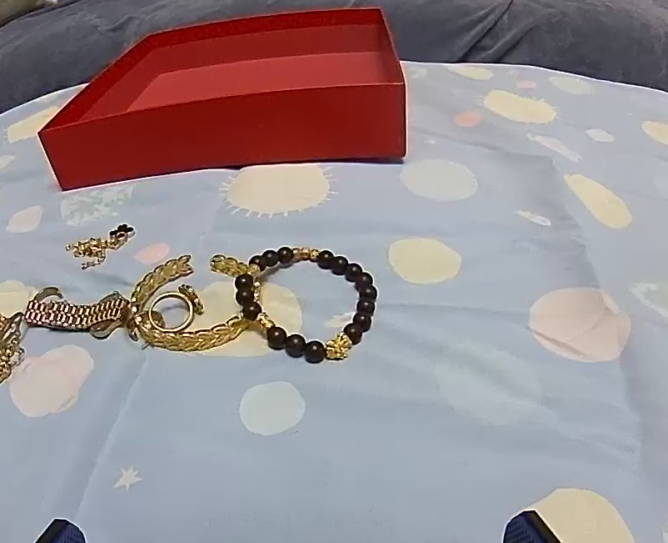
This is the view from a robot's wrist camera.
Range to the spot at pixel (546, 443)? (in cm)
16.7 centimeters
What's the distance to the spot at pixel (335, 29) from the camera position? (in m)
0.475 meters
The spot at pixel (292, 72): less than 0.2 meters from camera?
no
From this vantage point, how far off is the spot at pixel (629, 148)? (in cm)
34.7 centimeters
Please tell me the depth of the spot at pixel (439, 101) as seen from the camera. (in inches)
15.6 inches
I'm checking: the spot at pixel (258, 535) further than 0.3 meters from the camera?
no
